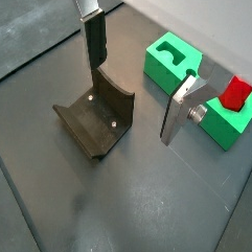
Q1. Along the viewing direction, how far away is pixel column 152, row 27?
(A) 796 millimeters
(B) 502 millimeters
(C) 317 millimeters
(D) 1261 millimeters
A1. (B)

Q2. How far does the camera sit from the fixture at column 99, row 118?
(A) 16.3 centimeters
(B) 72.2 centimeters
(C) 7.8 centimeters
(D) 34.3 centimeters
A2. (D)

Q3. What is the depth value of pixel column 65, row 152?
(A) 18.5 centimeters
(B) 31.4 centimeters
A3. (B)

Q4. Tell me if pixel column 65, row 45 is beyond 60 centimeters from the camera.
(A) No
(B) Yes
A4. (A)

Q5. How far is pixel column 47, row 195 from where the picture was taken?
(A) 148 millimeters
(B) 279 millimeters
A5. (B)

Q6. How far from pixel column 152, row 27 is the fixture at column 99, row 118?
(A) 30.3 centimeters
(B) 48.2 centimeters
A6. (A)

